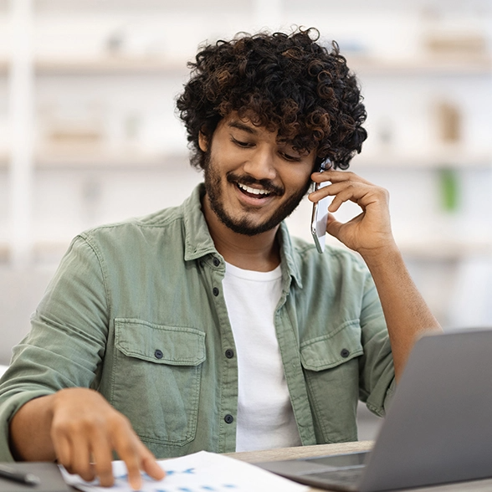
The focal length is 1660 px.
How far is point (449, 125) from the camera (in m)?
4.57
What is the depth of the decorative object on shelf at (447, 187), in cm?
461.3
